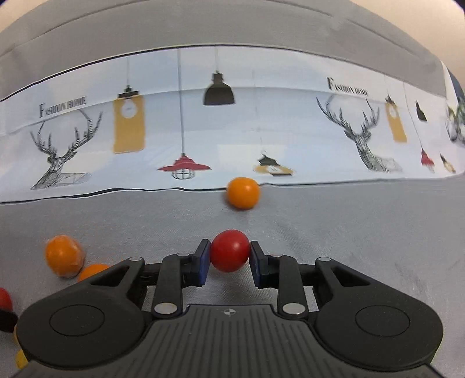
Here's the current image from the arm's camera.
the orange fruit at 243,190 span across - 1.4 inches
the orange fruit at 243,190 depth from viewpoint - 9.0 inches
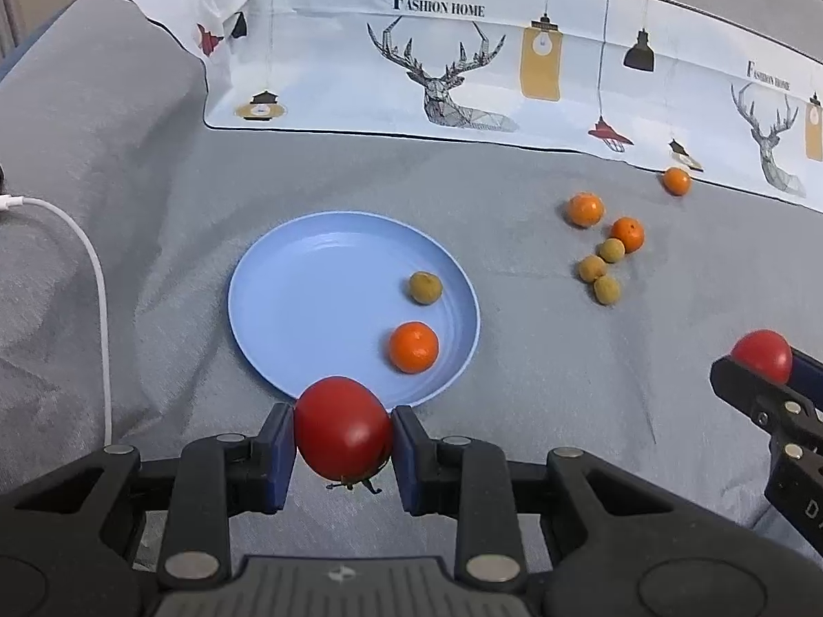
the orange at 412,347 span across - 1.5 inches
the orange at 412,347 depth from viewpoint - 14.4 inches
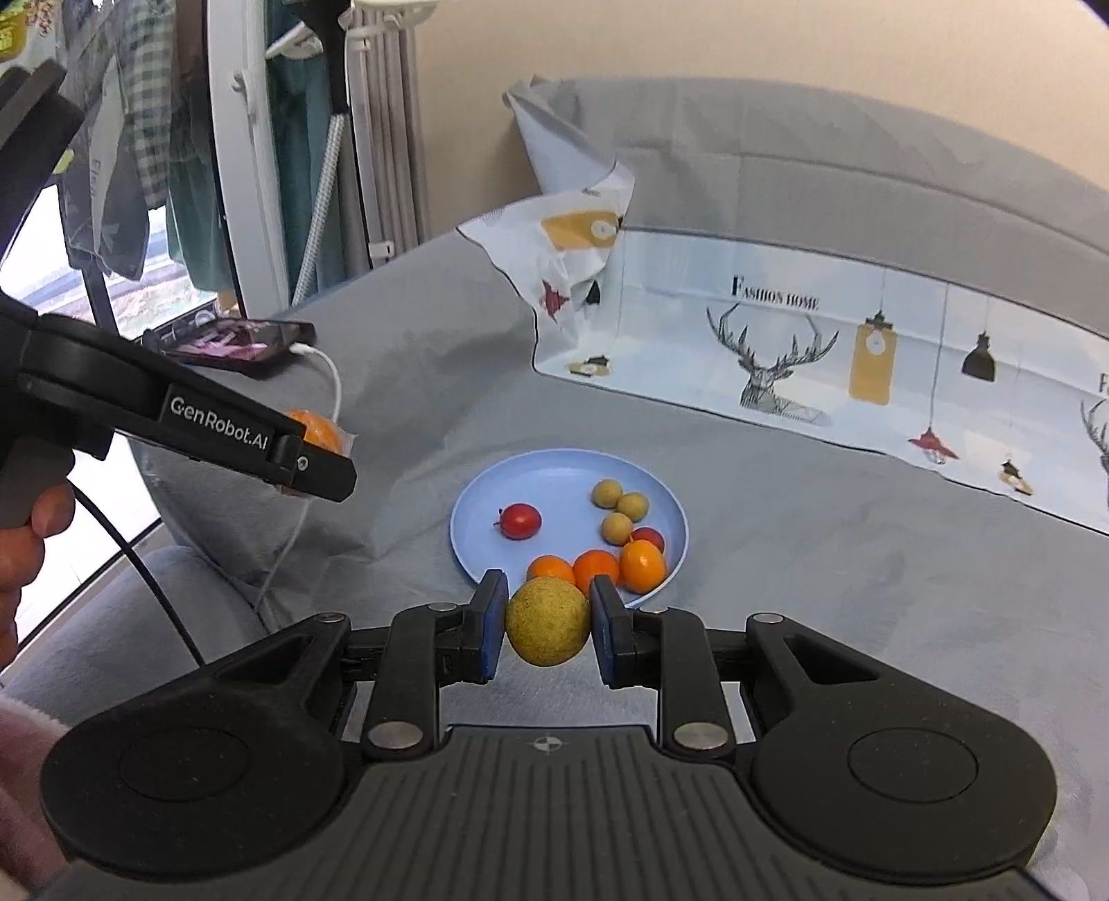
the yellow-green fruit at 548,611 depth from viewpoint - 4.7 inches
